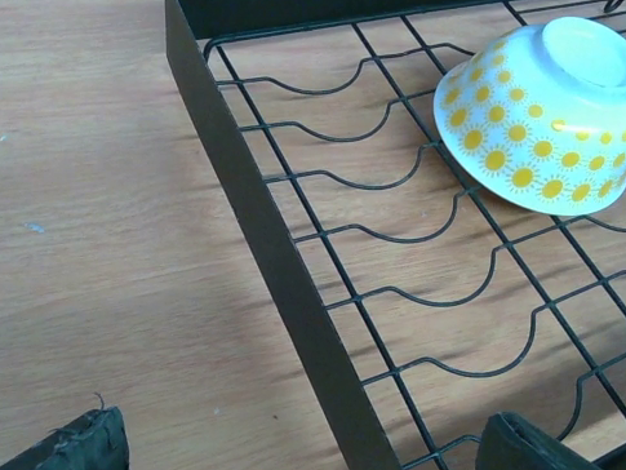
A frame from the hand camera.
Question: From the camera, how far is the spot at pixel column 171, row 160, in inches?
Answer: 11 inches

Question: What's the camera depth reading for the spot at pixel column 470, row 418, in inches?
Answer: 9 inches

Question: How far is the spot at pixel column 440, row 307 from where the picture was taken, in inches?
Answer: 10 inches

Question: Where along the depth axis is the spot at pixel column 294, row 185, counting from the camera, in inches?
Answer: 10 inches

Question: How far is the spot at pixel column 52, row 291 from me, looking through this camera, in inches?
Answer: 9 inches

